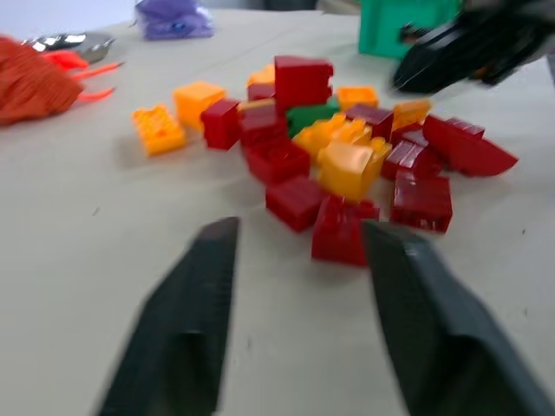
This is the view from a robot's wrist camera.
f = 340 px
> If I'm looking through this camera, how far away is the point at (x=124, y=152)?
Approx. 28.2 centimeters.
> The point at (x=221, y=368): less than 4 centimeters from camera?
No.
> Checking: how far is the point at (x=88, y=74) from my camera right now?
Approx. 43.6 centimeters.
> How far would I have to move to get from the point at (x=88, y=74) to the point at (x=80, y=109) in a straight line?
Approx. 11.1 centimeters.
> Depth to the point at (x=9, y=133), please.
Approx. 32.1 centimeters.
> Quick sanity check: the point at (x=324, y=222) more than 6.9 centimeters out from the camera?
Yes.
